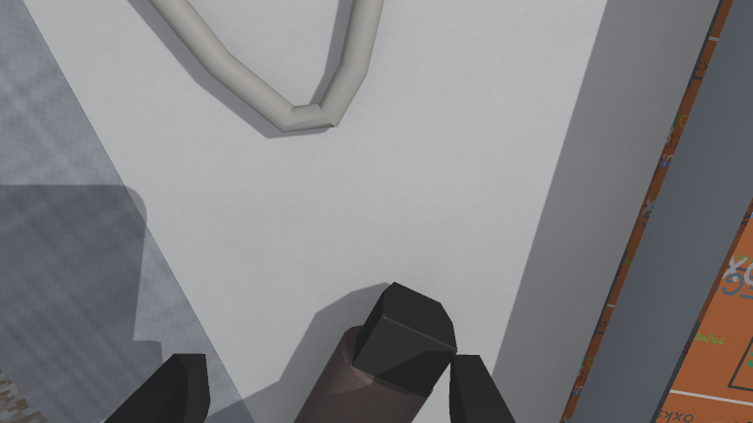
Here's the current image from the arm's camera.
Input: Please estimate how far the point at [17, 290] lies ahead of the gripper tips along its pointing axis.
Output: 19 millimeters
Input: Is the plug within 20 millimeters of the gripper's line of approach?
Output: yes
Input: Before grasping the point at [77, 15], should you move the gripper right?
Output: no
Input: Say whether the arm needs to shift left or right to align with the point at [23, 234].
Output: left
Input: Given the gripper's current pointing direction, how far ahead of the fingertips is the point at [23, 234]?
Output: 18 millimeters
Input: How far is the point at [17, 290] laterally from where the fingertips are?
Output: 64 millimeters to the left
